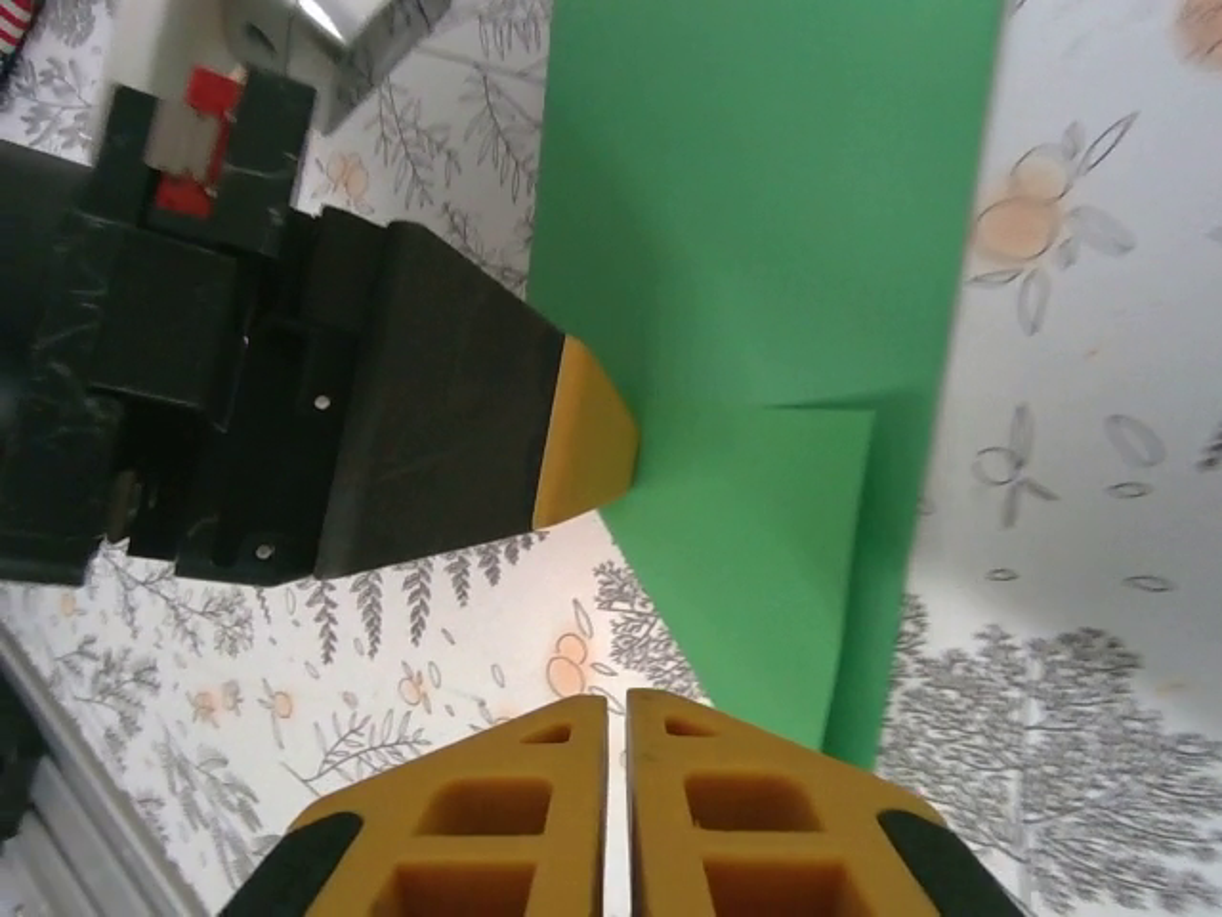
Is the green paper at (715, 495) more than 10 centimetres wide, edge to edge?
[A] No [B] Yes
A
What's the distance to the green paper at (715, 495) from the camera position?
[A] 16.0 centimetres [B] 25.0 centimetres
A
